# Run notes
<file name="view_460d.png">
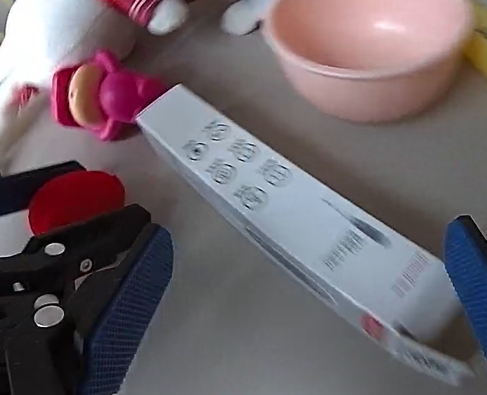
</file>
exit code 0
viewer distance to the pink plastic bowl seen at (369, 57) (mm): 193
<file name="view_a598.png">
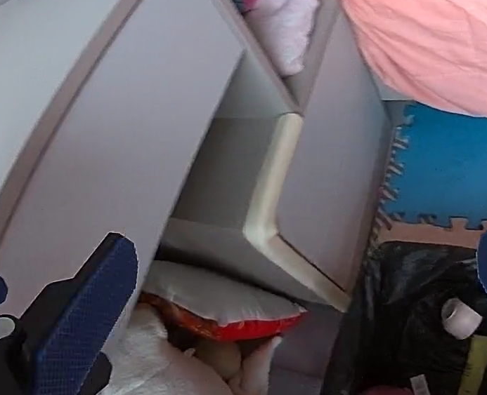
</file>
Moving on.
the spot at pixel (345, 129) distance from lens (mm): 744
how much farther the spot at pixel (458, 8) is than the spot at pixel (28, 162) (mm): 311
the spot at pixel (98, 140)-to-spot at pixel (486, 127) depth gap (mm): 517
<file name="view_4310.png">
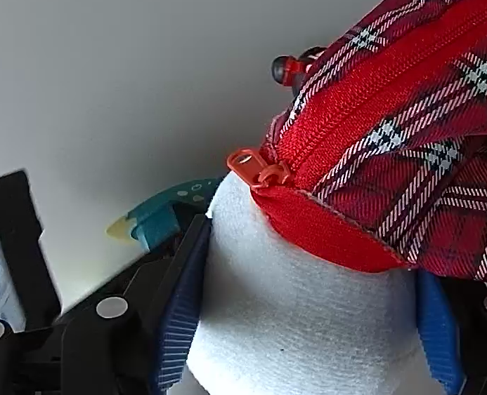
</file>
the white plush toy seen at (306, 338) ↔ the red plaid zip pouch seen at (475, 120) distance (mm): 63
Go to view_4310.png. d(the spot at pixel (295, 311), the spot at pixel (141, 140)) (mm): 267
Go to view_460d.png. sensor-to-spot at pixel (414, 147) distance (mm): 169
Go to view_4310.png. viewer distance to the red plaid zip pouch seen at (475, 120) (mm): 73
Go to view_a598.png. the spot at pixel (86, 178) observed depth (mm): 326
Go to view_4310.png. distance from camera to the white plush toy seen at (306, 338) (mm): 100
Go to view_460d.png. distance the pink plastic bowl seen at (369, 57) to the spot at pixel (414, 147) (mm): 54
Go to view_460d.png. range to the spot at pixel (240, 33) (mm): 241
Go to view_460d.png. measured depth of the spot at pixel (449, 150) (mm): 163
